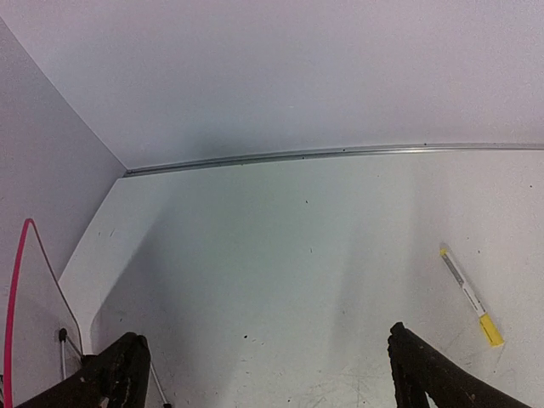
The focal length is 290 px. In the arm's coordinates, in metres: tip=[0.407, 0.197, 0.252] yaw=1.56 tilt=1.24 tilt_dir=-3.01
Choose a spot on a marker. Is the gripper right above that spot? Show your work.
Marker: pixel (488, 326)
Where the gripper would land: (357, 394)
Offset right in the picture: about 0.162 m
Offset up in the picture: about 0.037 m
Picture right, in the arm's axes = (cos(yaw), sin(yaw)) = (cos(1.56), sin(1.56)) = (0.011, 1.000)
Picture up, in the arm's axes = (-sin(yaw), cos(yaw)) = (-1.000, 0.011)
Move = offset right * picture right + offset up * picture up = 0.162 * (0.011, 1.000) + 0.037 * (-1.000, 0.011) = (-0.035, 0.162) m
New position = tip + move = (0.407, 0.197) + (-0.035, 0.162) = (0.372, 0.359) m
Distance to move = sqrt((-0.035)^2 + 0.162^2) = 0.166 m
Lined up (within 0.02 m)? 0.166 >= 0.02, so no
